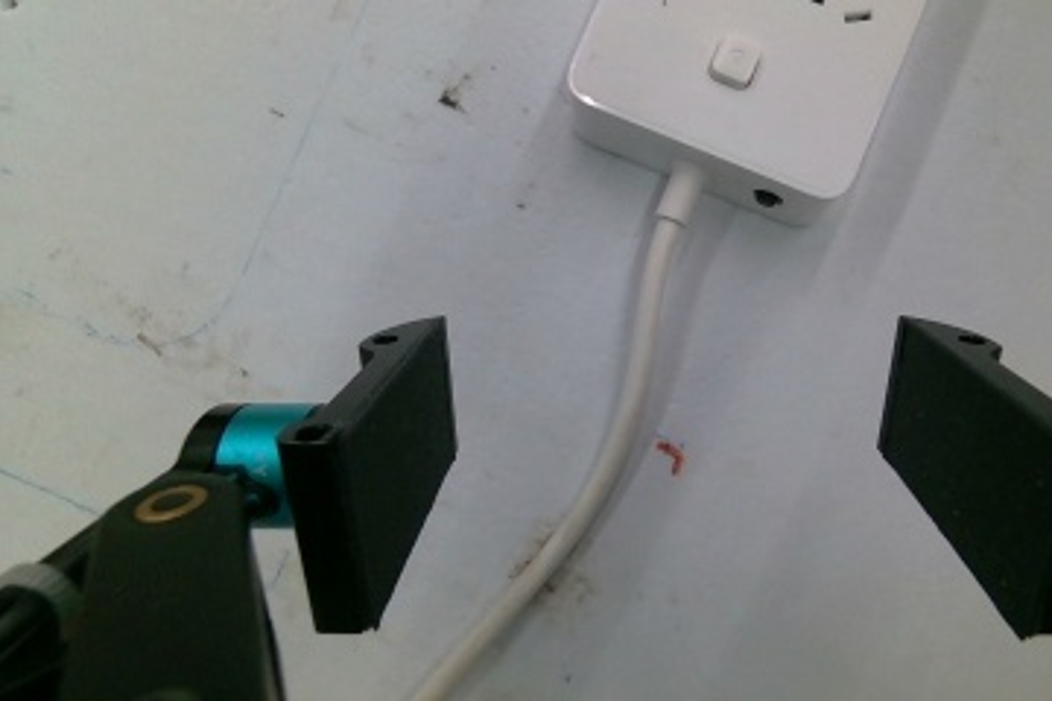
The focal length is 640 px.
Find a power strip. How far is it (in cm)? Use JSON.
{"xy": [734, 86], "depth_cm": 17.7}
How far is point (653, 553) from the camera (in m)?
0.198
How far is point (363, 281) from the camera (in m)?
0.205
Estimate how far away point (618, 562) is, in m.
0.198
